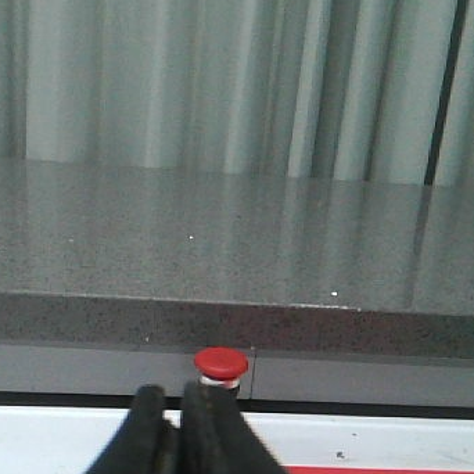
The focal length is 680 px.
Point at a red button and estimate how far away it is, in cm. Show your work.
Position in the image: (216, 362)
Endpoints: (194, 363), (247, 363)
Span in the image = 247 − 194 = 53 px
Actual span ≈ 3.7 cm
Depth = focal length × actual span / span in the image = 680 × 3.7 / 53 = 47.5 cm
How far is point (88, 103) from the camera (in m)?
1.050
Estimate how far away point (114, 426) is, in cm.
52.6
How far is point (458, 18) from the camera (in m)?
1.055
